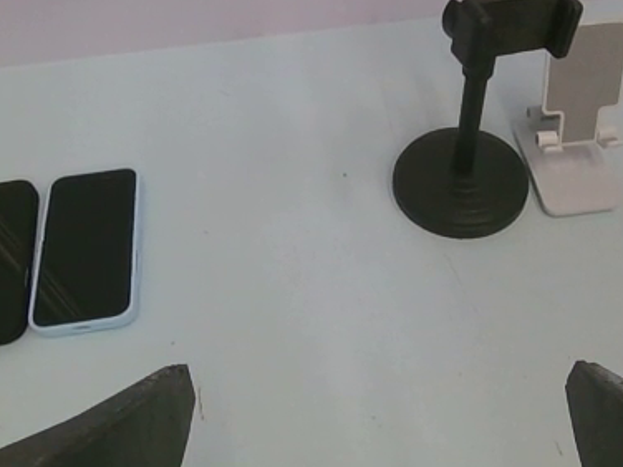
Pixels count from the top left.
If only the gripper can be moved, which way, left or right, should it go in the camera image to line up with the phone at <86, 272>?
Left
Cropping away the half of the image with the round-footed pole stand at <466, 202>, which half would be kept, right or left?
Left
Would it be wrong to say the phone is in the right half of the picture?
Yes
